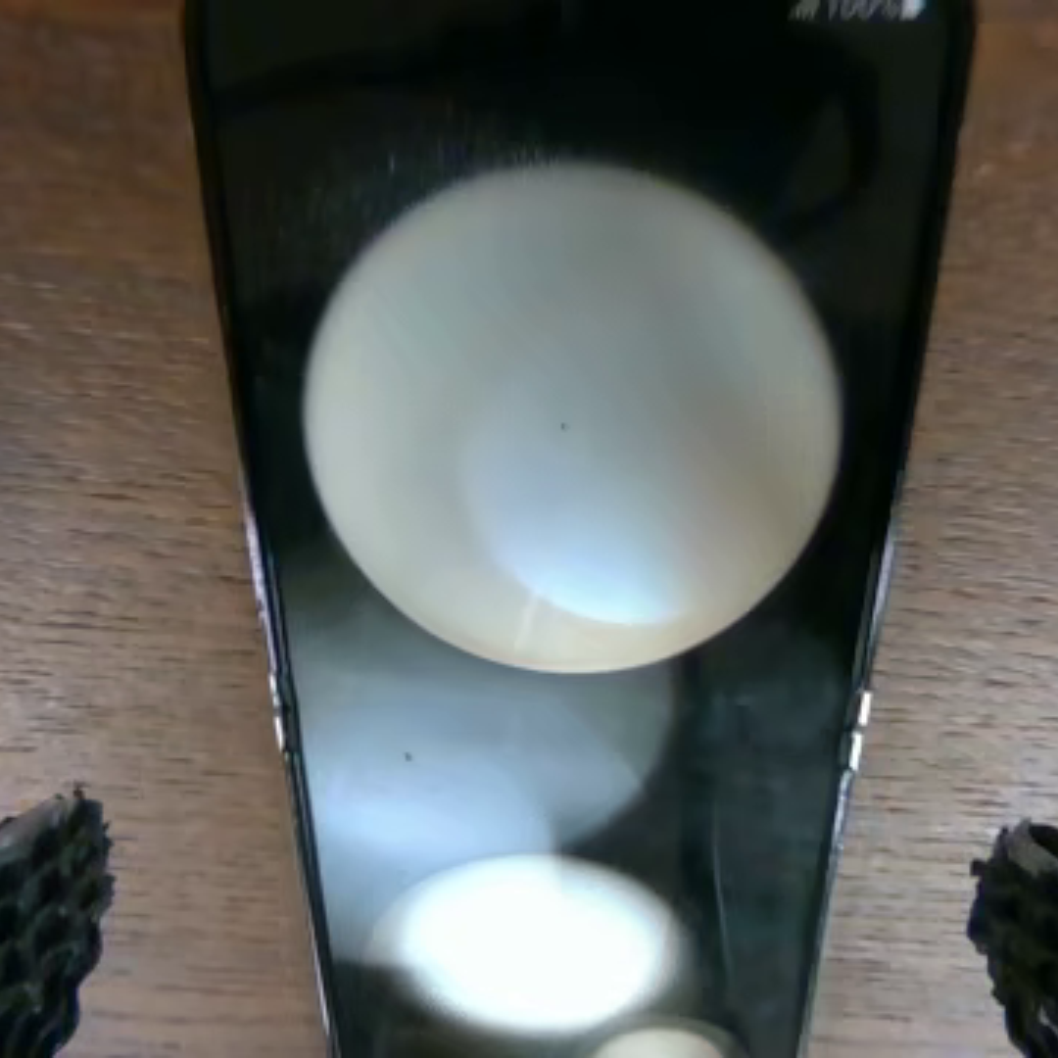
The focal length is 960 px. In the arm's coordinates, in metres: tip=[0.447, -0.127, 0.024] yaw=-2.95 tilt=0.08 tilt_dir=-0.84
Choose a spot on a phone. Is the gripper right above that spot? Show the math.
Phone: at (512, 792)
Where the gripper would land: (564, 731)
Offset right in the picture ≈ -0.006 m
Offset up in the picture ≈ -0.009 m
Picture right, in the arm's axes = (cos(yaw), sin(yaw)) = (cos(-2.95), sin(-2.95)) = (-0.982, -0.190)
Picture up, in the arm's axes = (-sin(yaw), cos(yaw)) = (0.190, -0.982)
Move = offset right × picture right + offset up × picture up = -0.006 × (-0.982, -0.190) + (-0.009) × (0.190, -0.982) = (0.004, 0.010) m
Target = tip + move = (0.447, -0.127) + (0.004, 0.010) = (0.451, -0.117) m
Distance to move = √(0.004² + 0.010²) = 0.011 m
Lined up (within 0.02 m)? 0.011 < 0.02, so yes
